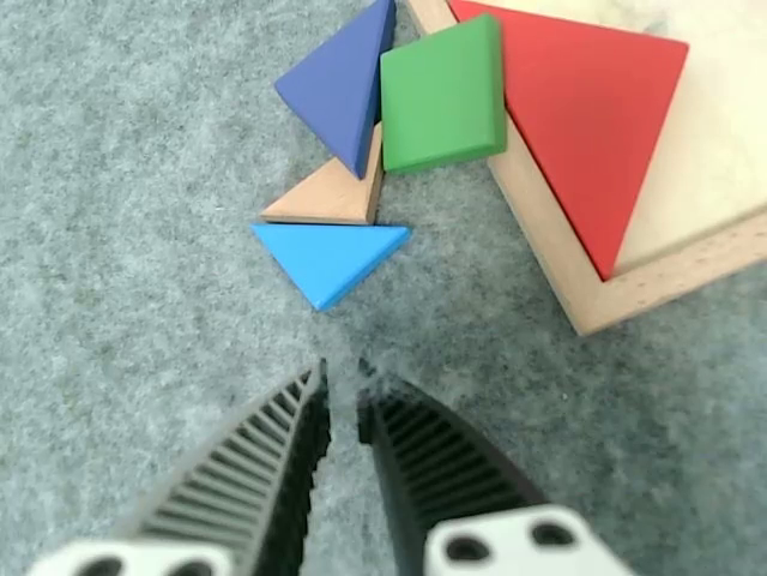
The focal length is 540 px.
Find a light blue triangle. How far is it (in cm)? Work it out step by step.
Position in the image: (330, 258)
Endpoints: (329, 307), (330, 224)
Apparent size = sqrt((330 - 329)^2 + (307 - 224)^2) = 83 px
Real size ≈ 2.5 cm
Distance from the camera = focal length * real size / apparent size = 540 * 2.5 / 83 = 16.3 cm
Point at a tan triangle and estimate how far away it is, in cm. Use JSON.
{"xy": [334, 192], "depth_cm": 16.1}
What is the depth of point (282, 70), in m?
0.187
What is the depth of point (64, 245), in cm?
19.2
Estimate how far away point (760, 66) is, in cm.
14.6
